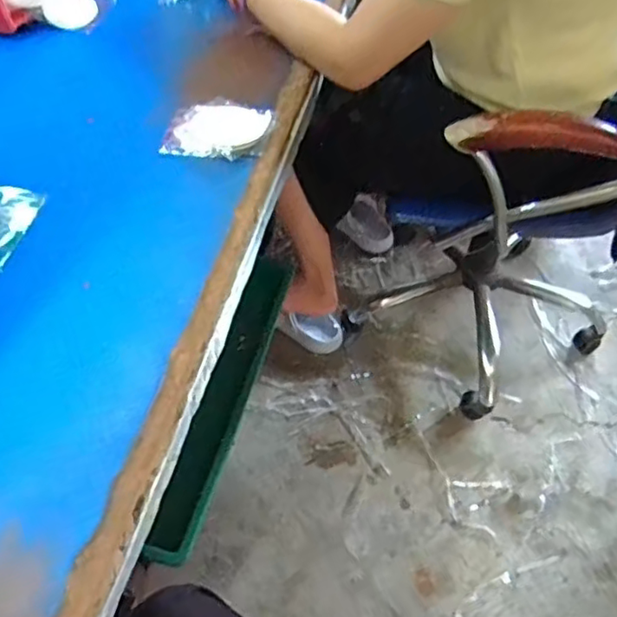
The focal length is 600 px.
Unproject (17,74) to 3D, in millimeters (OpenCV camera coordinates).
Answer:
(-385, -309, 791)

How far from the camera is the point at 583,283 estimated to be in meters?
1.583

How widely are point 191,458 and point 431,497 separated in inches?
20.67

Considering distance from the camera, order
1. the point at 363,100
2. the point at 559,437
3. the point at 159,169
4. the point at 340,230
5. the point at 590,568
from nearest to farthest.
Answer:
the point at 159,169, the point at 363,100, the point at 590,568, the point at 559,437, the point at 340,230

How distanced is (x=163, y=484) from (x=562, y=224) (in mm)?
843

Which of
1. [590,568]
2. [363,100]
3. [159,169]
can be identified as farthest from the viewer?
[590,568]

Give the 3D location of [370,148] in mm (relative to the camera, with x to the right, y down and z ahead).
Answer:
(107, -275, 1026)

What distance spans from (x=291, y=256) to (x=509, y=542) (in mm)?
680

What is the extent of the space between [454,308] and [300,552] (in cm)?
70.7

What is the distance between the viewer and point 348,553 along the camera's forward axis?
1122 mm

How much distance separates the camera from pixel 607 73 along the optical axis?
0.815 m

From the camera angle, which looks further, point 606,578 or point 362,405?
point 362,405

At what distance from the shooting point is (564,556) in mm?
1111

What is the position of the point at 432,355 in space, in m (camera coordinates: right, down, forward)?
(0.292, 0.111, 1.401)

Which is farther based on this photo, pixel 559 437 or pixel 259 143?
pixel 559 437

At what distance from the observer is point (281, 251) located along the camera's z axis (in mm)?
1080

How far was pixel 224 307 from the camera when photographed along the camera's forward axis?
1.894ft

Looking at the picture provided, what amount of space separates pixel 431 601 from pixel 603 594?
1.014ft

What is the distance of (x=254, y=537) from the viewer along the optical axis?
113.3cm

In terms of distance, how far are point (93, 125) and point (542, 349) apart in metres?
1.109

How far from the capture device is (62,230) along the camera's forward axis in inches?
25.04

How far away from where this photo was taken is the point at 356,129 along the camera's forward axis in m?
1.009

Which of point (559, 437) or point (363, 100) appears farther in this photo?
point (559, 437)
